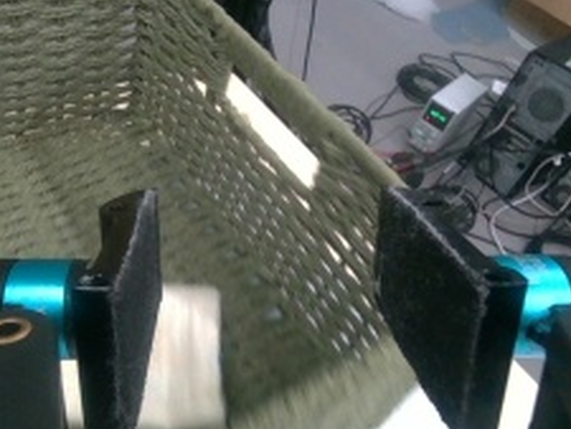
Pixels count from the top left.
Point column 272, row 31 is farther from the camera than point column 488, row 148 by 38 cm.
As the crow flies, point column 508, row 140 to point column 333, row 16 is 86 cm.
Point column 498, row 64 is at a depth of 207 cm.
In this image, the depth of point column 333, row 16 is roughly 202 cm.
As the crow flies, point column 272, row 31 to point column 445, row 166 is 76 cm.
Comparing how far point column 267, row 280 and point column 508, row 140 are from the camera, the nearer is point column 267, row 280.
